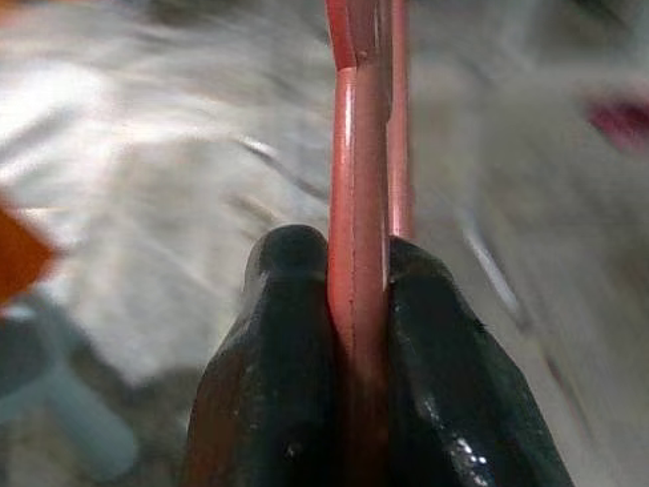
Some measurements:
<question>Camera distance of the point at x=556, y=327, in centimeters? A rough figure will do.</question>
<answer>Its depth is about 102 centimeters.</answer>
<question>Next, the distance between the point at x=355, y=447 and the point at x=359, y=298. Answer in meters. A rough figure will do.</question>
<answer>Just about 0.02 meters.</answer>
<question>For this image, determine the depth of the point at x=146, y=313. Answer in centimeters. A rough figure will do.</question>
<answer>Its depth is about 103 centimeters.</answer>
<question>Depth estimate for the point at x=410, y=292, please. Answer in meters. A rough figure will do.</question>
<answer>0.07 meters.</answer>
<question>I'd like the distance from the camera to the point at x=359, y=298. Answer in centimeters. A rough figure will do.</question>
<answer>The depth is 7 centimeters.</answer>
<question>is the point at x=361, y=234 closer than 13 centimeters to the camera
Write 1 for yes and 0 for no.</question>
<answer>1</answer>
